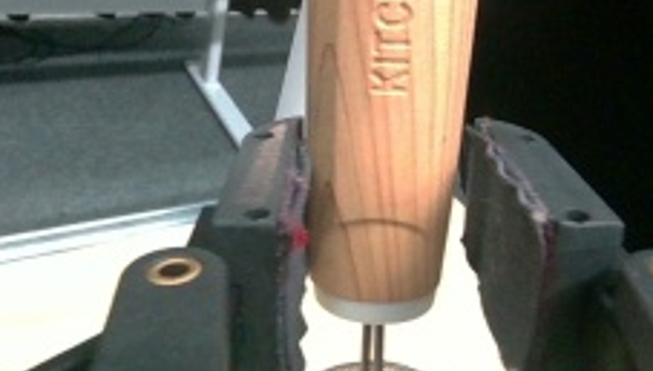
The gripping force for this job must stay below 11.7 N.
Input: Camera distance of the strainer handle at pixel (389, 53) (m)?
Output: 0.08 metres.
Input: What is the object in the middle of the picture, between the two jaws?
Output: It is the wooden handle of what looks like a kitchen utensil.
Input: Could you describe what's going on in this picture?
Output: A wooden handle with raised or carved lettering stands upright between the two dark jaws of a gripper, with thin metal rods coming out of its lower end. Beneath it is a bright, pale surface. A carpeted floor and a white metal frame are visible in the background on the left.
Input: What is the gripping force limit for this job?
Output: Below 11.7 N
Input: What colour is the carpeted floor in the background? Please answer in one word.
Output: Grey
